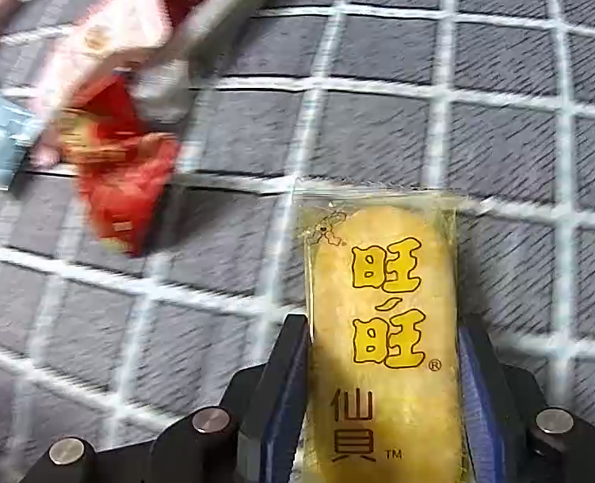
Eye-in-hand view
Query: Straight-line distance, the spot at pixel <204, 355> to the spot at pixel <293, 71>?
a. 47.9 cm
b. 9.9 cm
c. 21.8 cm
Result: b
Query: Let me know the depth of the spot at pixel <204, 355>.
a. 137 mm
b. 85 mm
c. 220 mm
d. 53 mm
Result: a
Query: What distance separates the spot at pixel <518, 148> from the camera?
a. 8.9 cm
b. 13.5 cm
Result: b
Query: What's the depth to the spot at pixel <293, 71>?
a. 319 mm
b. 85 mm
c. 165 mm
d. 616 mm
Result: c
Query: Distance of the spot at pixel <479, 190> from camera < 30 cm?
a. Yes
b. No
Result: a
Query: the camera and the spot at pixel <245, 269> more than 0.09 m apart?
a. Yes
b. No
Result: a
